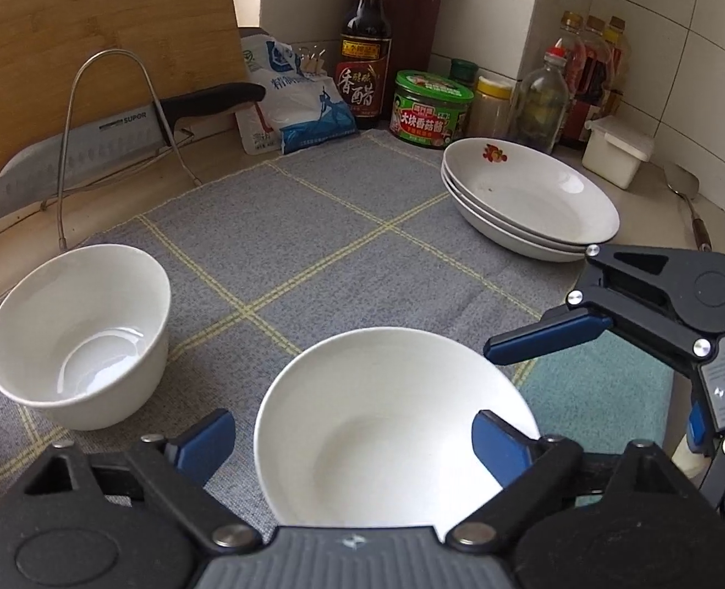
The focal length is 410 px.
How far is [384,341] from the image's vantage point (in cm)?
17.9

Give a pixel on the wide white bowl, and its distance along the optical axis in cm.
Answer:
(386, 432), 17.5 cm

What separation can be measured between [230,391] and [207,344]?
0.04 metres

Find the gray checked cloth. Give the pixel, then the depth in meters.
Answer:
[303, 212], 0.349 meters

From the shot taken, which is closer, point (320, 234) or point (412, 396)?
point (412, 396)

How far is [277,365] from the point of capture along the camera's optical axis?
22.8cm

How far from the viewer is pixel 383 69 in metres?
0.48

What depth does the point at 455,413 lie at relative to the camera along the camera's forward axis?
0.17 m

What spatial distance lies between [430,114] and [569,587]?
1.673 feet

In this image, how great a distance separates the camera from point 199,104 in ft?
1.13

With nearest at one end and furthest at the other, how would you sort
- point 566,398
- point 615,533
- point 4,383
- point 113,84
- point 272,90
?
point 615,533
point 4,383
point 566,398
point 113,84
point 272,90

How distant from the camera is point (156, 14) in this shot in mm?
288

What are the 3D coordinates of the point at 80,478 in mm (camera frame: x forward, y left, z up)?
(69, 63, -40)

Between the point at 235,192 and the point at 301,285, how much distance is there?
0.15 meters

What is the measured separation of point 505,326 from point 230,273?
197mm

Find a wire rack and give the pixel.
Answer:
[64, 151]

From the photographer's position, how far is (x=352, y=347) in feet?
0.57

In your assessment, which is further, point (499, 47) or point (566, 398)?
point (499, 47)

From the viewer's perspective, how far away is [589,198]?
37.7cm

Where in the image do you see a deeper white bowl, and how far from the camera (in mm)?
(78,333), 207 mm

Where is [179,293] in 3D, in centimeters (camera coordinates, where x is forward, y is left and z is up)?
(25.9, 12.4, 0.2)
